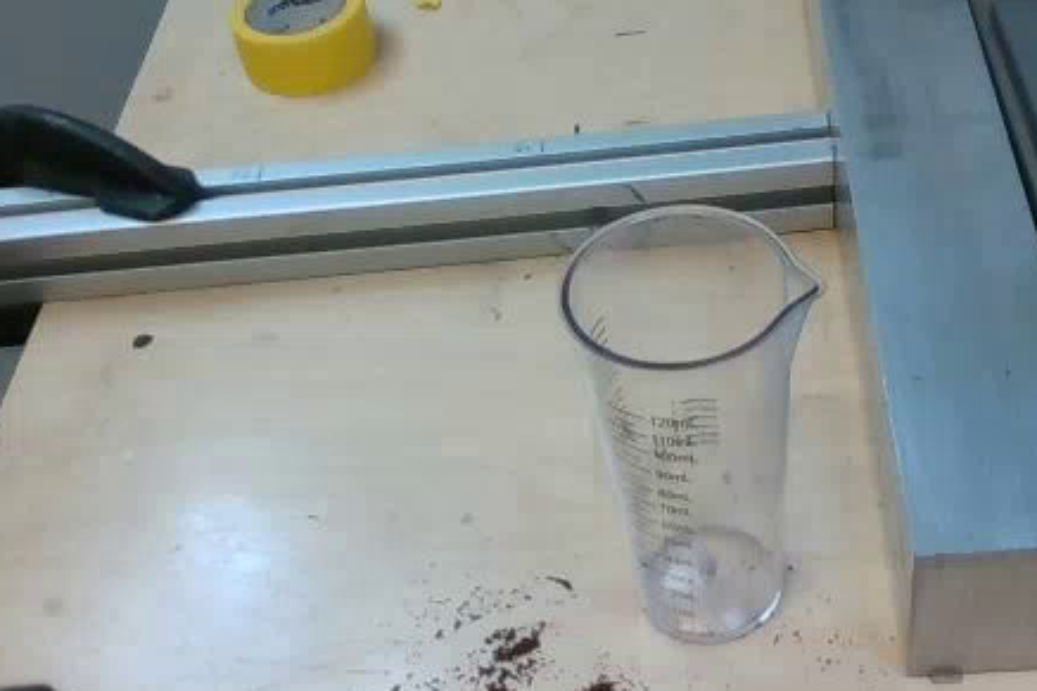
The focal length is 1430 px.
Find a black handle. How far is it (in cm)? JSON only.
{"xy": [74, 157], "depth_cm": 50.3}
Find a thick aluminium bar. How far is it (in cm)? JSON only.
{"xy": [964, 276], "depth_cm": 40.4}
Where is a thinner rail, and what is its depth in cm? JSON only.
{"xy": [347, 205], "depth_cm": 49.5}
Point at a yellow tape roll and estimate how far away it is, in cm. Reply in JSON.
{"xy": [304, 32], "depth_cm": 58.6}
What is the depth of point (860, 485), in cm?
42.5
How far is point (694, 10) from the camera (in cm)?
61.0
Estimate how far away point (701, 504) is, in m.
0.344
